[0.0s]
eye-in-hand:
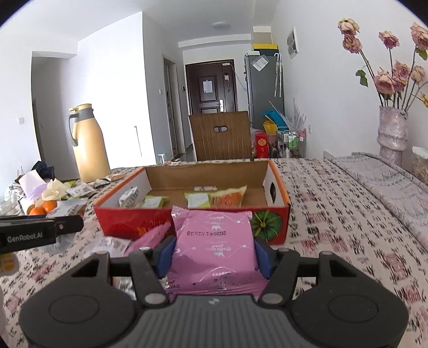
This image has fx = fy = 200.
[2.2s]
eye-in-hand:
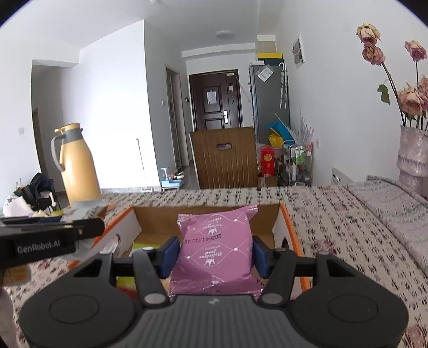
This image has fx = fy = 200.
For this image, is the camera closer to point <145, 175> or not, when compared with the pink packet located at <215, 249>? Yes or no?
No.
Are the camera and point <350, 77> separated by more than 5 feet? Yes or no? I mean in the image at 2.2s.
No.
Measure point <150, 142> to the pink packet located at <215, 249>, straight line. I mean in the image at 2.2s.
Around 9.1 feet.
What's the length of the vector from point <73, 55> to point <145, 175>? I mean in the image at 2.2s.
Best guess: 8.4 feet.
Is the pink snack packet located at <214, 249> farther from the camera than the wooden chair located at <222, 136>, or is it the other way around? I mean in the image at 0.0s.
The wooden chair lies farther out.
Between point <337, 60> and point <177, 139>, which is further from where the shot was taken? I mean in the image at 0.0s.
Point <177, 139> is further away.
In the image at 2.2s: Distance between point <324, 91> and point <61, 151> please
roughly 5.8 feet
